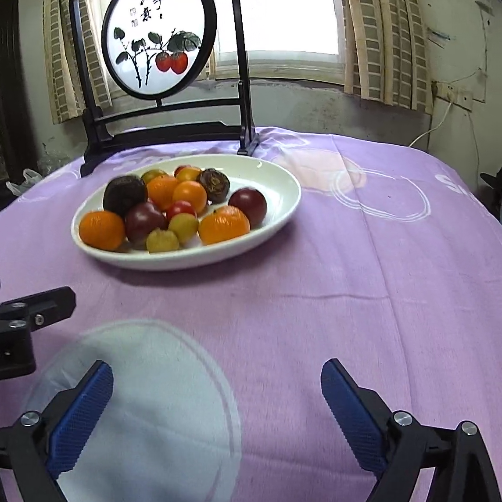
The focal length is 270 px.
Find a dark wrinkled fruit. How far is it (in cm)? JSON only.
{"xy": [127, 191], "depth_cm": 23.0}
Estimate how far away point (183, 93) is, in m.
0.921
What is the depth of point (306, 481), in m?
0.108
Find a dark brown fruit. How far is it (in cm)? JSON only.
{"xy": [144, 217], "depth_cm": 23.1}
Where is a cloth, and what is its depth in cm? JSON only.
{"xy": [217, 449], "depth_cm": 12.8}
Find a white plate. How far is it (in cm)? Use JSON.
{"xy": [281, 189], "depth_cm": 29.3}
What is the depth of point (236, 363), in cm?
16.5
